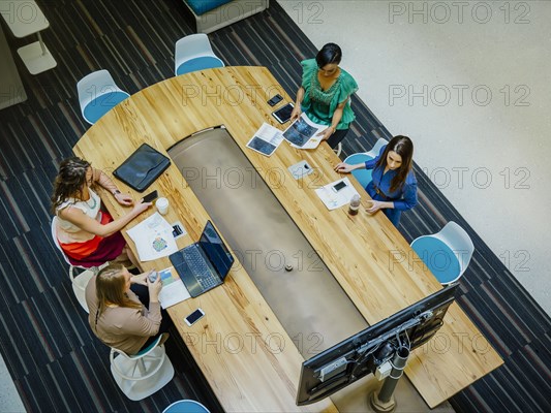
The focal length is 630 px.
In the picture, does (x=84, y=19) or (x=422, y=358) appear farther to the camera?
(x=84, y=19)

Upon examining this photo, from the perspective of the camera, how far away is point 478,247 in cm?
588

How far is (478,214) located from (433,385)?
2.44 metres

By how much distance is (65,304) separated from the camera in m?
5.35

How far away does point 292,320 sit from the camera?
4421 millimetres

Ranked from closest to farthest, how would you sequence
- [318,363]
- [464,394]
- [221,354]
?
[318,363]
[221,354]
[464,394]

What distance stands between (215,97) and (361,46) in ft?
8.07

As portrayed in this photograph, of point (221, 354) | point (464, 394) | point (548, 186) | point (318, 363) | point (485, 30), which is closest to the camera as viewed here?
point (318, 363)

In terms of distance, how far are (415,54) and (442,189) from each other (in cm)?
183

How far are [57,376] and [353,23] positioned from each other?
4940 millimetres

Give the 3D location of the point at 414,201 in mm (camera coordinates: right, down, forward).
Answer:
(1087, -36, 4913)

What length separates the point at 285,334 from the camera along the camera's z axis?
169 inches

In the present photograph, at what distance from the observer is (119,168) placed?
4.93 m

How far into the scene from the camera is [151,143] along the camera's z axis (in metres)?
5.09

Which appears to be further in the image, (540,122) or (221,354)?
(540,122)

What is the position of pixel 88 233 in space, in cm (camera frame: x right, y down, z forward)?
(-139, 20, 469)

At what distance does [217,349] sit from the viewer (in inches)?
165

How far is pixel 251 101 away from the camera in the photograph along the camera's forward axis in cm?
537

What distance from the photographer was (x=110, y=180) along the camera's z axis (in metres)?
4.88

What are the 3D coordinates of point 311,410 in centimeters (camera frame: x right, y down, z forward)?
(23, 130, 400)

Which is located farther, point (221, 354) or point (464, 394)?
point (464, 394)

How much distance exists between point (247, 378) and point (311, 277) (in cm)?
89

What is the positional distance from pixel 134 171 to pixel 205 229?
0.83 m
